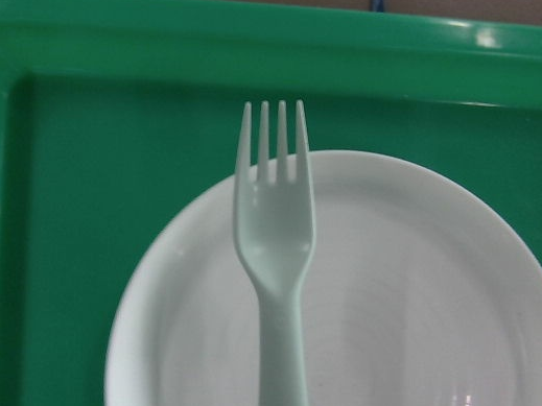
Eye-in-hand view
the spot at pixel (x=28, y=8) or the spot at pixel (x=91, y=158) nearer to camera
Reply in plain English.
Looks like the spot at pixel (x=28, y=8).

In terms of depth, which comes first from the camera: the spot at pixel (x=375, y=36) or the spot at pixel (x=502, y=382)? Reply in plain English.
That would be the spot at pixel (x=375, y=36).

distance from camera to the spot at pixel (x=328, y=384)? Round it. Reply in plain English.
It's about 21 centimeters away.

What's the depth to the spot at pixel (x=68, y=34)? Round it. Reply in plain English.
About 18 centimeters.

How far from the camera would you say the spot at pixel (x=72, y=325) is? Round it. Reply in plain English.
Depth: 20 centimeters.

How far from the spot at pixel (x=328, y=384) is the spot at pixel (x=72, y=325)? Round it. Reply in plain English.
About 11 centimeters apart.

